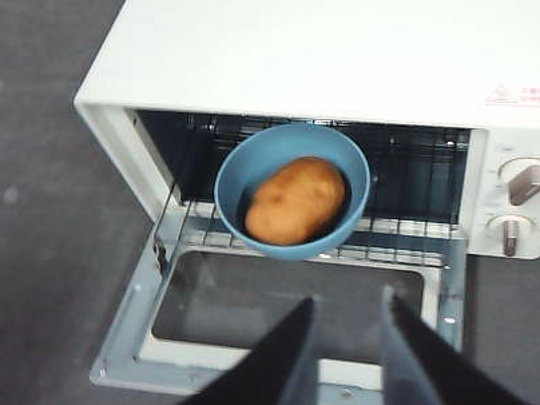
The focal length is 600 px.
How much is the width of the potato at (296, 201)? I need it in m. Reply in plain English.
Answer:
I'd put it at 0.058 meters.
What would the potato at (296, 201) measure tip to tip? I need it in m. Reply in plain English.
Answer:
Around 0.085 meters, longest side.
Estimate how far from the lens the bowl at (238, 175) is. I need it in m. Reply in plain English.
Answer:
It's about 0.491 meters away.
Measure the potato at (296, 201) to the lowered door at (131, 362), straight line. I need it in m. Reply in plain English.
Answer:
They're about 0.190 meters apart.
